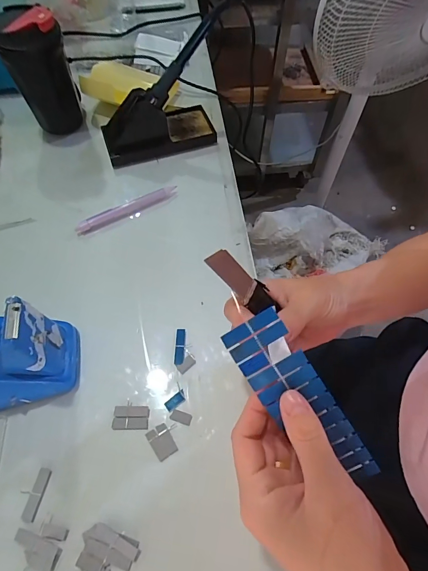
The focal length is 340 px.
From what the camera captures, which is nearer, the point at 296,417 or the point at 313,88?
the point at 296,417

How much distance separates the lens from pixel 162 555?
0.908 feet

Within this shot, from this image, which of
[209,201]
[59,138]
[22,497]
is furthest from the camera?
[59,138]

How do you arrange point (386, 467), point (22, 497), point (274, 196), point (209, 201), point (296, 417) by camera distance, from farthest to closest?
point (274, 196), point (209, 201), point (386, 467), point (22, 497), point (296, 417)

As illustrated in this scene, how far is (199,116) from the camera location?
20.73 inches

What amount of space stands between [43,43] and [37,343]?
368mm

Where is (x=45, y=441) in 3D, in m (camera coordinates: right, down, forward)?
(-0.157, 0.145, 0.317)

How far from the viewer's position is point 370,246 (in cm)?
94.0

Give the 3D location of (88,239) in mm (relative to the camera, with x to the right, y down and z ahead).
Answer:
(-155, -57, 422)

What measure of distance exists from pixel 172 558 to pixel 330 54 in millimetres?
779

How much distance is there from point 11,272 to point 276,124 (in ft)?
4.068

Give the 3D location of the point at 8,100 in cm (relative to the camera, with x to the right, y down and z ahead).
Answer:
(-33.0, -29.8, 55.0)

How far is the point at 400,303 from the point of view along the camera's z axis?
1.176 feet

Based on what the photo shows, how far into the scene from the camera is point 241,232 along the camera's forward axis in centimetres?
43.9

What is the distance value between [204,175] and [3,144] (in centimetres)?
31.1

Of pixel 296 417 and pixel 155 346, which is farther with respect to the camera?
pixel 155 346

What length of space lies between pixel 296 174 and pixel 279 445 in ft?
4.835

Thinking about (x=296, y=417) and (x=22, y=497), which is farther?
(x=22, y=497)

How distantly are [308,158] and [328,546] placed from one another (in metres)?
1.488

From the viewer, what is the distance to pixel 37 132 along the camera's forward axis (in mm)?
525

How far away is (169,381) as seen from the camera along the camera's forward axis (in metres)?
0.343

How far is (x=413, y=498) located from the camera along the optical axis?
1.135 ft

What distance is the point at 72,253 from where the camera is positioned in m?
0.417
